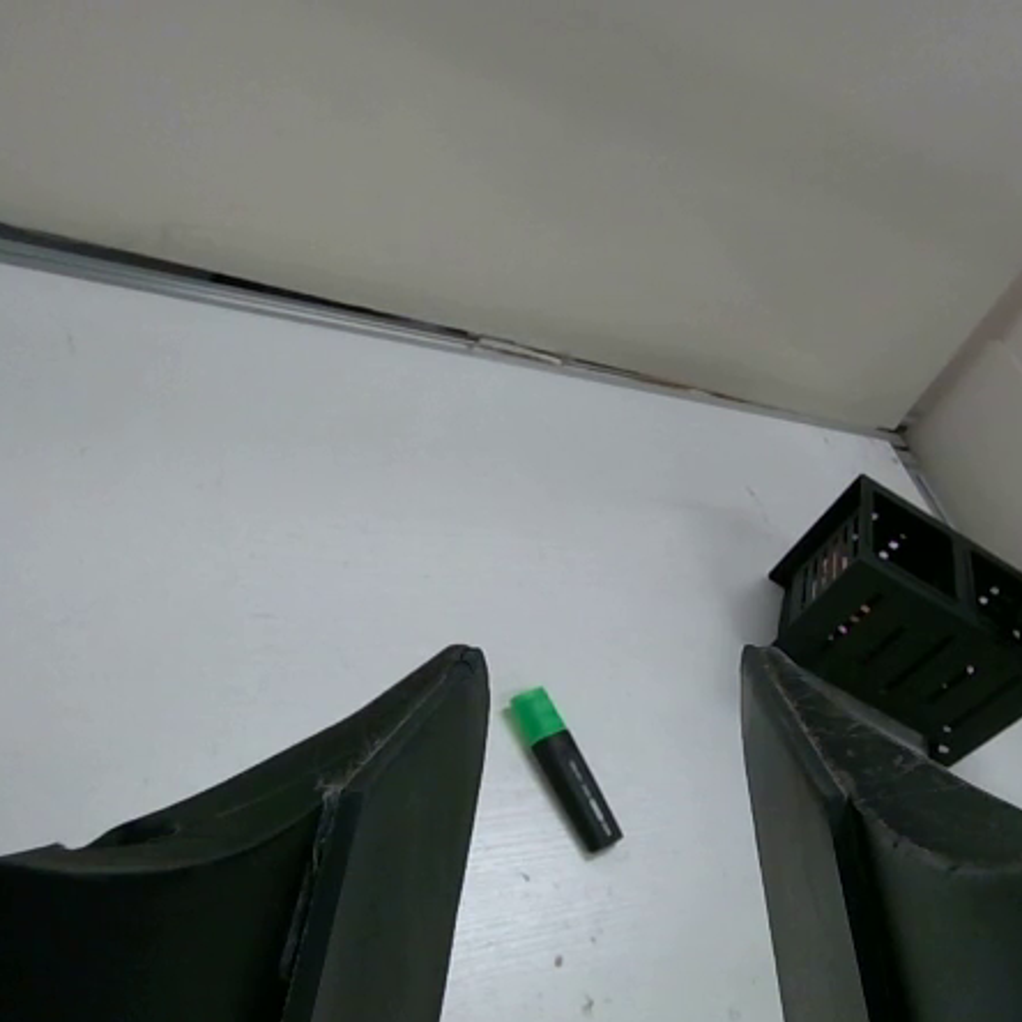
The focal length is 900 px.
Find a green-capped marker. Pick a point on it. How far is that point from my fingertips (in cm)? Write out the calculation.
Where the fingertips would meet: pixel (610, 663), depth ≈ 14.9 cm
Green-capped marker: pixel (539, 723), depth ≈ 53.7 cm
Ahead = object depth − fingertip depth = 53.7 − 14.9 = 38.8 cm
Right of the fingertips ≈ -5.8 cm
Down from the fingertips ≈ 7.8 cm
Distance = √(ahead² + right² + down²) = √(38.8² + (-5.8)² + 7.8²) = 40.0 cm
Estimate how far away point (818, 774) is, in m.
0.089
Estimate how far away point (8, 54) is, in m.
0.520
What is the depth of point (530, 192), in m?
0.698
